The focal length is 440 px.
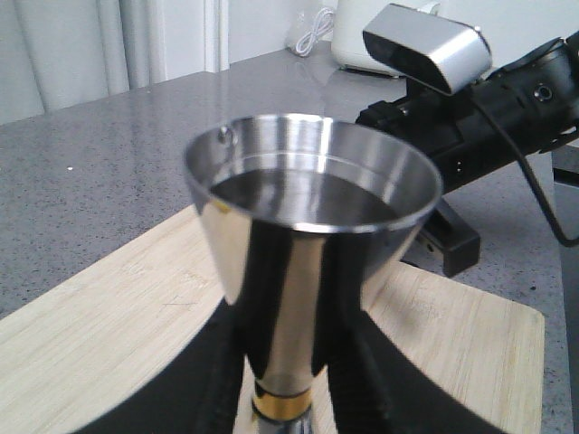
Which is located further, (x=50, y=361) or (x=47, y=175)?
(x=47, y=175)

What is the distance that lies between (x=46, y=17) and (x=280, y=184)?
61.5 centimetres

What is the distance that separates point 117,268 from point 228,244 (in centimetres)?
26.3

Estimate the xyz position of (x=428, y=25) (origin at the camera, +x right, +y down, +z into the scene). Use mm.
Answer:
(65, -82, 212)

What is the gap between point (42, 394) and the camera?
218 mm

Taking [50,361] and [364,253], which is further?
[50,361]

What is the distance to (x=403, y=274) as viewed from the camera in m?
0.330

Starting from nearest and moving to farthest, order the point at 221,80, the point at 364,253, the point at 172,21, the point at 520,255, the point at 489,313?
the point at 364,253
the point at 489,313
the point at 520,255
the point at 172,21
the point at 221,80

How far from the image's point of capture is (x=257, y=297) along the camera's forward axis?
74 millimetres

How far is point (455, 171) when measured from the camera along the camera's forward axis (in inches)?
10.46

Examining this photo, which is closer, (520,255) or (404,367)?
(404,367)

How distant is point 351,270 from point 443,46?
0.166m

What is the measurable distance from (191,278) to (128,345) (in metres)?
0.065

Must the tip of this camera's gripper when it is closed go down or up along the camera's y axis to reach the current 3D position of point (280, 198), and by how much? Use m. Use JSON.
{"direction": "up", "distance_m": 0.033}

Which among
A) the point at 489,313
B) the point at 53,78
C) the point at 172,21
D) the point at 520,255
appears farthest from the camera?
the point at 172,21

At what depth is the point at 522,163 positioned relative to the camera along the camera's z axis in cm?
27.6

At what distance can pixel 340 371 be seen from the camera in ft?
0.322

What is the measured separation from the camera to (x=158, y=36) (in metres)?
0.759

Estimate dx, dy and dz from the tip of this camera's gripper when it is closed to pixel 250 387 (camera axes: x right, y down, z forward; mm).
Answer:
(-11, 21, 11)

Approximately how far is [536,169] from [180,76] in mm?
608

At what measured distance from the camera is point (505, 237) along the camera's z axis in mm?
421

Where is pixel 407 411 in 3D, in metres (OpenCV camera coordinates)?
(0.018, 0.032, 0.067)

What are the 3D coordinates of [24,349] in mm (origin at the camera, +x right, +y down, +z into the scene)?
(-141, 80, 240)

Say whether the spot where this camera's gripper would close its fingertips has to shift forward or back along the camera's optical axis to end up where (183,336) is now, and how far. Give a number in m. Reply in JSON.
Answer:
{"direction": "forward", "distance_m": 0.142}

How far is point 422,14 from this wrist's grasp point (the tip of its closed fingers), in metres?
0.172

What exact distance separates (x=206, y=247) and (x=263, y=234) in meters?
0.282

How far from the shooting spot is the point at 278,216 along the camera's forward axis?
9.5 centimetres
